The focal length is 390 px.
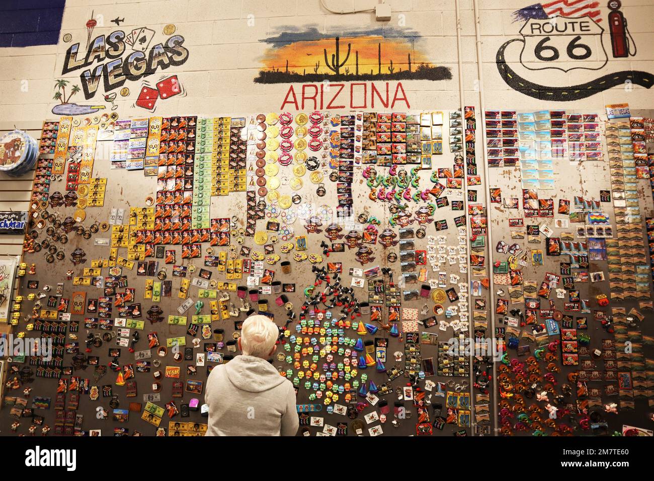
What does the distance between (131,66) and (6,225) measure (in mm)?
2010

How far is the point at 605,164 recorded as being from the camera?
11.6 ft

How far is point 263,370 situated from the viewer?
2057 mm

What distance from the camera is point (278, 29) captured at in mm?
3939

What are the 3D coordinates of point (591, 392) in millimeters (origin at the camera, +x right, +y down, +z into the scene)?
(2201, 1261, 3271)

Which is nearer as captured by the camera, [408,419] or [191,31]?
[408,419]

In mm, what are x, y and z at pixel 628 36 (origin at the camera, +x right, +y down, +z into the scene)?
(2826, -1910, 3695)

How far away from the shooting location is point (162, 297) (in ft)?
12.0

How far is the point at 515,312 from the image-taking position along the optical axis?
11.1ft

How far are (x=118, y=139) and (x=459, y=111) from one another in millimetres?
3343

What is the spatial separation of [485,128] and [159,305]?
3.43 meters

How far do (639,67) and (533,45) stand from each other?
3.17ft

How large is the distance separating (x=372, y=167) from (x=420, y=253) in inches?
35.8

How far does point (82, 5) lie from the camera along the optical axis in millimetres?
4227

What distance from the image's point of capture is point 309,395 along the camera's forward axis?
3.42 meters

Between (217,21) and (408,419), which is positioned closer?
(408,419)

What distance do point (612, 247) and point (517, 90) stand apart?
5.39ft

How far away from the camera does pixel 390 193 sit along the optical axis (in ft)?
11.8

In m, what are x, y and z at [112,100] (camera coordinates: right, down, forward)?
(-2.19, -1.43, 4.02)

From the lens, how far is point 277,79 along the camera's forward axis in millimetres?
3861
